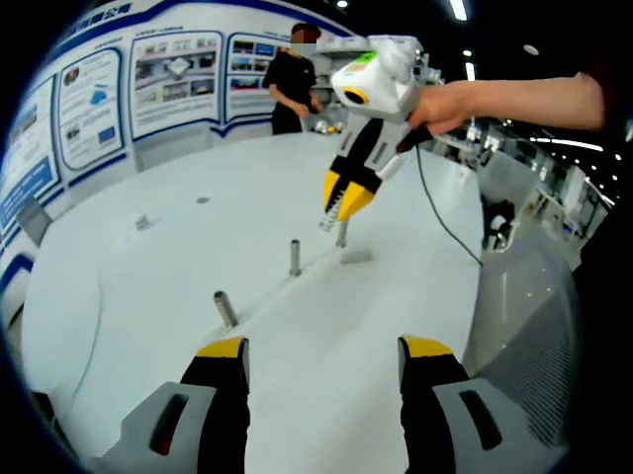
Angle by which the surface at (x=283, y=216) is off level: 0°
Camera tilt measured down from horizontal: 37°
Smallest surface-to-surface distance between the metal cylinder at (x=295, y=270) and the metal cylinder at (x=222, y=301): 101 millimetres
